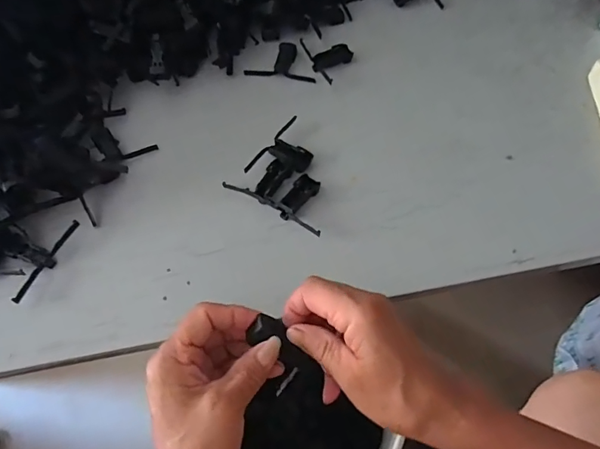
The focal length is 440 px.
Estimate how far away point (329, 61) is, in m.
0.506
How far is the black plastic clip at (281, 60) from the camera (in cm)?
51.4
